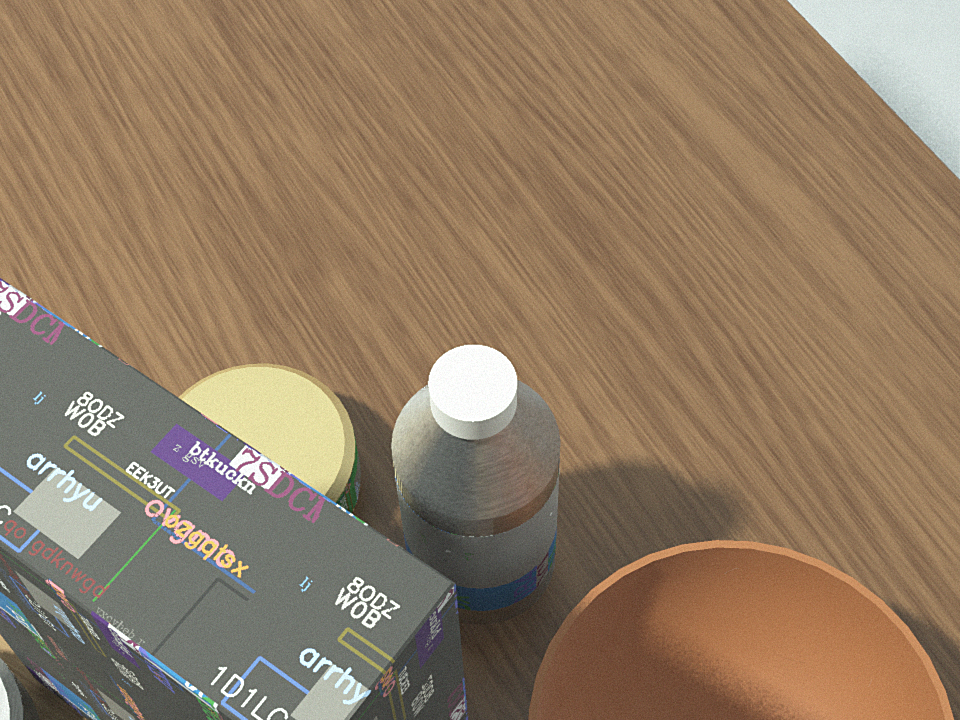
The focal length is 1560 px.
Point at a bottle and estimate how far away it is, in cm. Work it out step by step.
Pixel: (480, 483)
Edges: (396, 481), (558, 487)
Size in the image = sqrt((558 - 396)**2 + (487 - 481)**2) = 162 px
Actual size ~ 5.9 cm
Distance from the camera = focal length * actual size / size in the image = 1560 * 5.9 / 162 = 56.8 cm
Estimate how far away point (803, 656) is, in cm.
60.3
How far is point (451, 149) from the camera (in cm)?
76.2
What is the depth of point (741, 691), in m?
0.611
